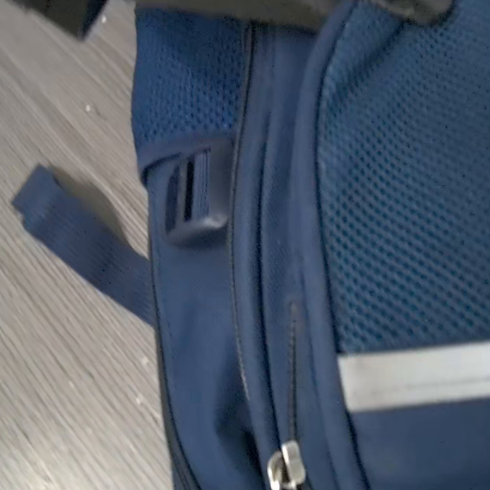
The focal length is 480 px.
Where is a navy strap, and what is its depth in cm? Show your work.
Location: (60, 222)
Edges: (72, 269), (108, 228)
Span in pixels = sqrt((108 - 72)^2 + (269 - 228)^2) = 55 px
True span ≈ 2.5 cm
Distance from the camera = focal length * true span / span in pixels = 480 * 2.5 / 55 = 21.8 cm
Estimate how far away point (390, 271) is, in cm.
9.0
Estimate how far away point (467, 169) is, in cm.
10.0
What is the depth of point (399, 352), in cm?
8.6
